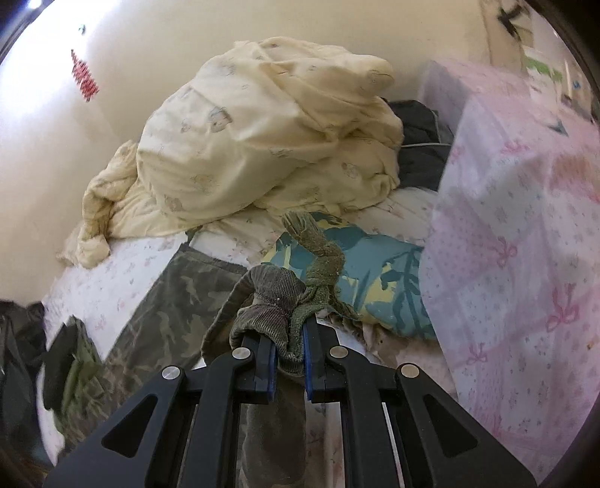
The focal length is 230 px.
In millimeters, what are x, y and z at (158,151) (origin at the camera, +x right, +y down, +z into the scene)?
(-253, -185, 356)

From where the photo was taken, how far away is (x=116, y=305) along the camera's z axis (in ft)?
1.531

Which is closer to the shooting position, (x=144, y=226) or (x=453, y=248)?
(x=453, y=248)

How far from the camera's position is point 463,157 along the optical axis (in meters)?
0.152

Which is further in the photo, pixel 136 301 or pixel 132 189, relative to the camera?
pixel 132 189

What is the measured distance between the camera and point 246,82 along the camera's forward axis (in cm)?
25.2

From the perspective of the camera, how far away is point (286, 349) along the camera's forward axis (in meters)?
0.093

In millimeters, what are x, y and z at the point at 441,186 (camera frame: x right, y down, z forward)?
(142, -59, 179)

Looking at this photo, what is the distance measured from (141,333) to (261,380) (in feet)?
1.427

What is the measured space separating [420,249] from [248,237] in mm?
321

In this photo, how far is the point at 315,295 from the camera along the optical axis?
0.386 feet

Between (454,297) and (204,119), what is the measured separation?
382 millimetres

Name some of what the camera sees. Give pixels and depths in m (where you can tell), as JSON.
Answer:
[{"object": "flat camouflage leg", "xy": [180, 297], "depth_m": 0.397}, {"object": "pink floral cloth", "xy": [518, 233]}, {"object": "cream duvet", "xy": [263, 135], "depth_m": 0.253}, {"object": "teal leaf-print pillow", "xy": [375, 270], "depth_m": 0.219}]

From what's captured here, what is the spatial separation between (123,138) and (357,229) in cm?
172.1

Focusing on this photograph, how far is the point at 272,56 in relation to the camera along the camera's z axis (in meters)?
0.248

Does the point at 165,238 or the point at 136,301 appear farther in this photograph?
the point at 165,238

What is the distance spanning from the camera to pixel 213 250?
45.2 cm

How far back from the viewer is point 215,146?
0.960ft
